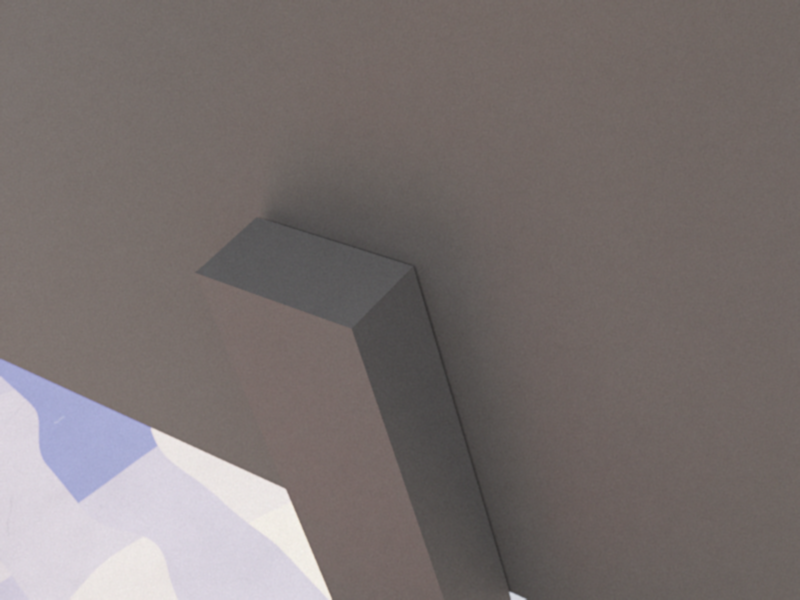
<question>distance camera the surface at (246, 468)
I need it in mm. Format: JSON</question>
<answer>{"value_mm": 524}</answer>
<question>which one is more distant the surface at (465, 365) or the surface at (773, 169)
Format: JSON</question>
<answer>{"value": "surface at (465, 365)"}</answer>
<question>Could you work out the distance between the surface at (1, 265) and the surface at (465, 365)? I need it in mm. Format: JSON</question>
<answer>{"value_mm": 225}</answer>
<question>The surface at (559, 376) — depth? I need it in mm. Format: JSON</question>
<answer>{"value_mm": 368}</answer>
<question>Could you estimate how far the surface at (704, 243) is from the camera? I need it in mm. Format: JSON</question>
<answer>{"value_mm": 305}</answer>
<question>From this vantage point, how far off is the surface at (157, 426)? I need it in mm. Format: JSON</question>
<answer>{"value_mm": 551}</answer>
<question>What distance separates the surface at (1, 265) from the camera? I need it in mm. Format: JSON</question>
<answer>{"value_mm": 545}</answer>
